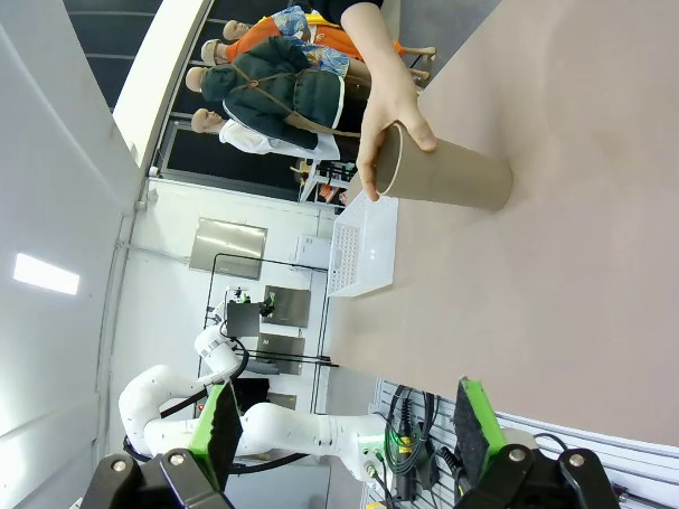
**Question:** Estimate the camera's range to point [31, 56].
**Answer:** About 5.0 feet from the camera.

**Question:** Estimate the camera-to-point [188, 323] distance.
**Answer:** It's about 13.3 feet away.

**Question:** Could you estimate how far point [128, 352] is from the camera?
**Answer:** I'd estimate 12.5 feet.

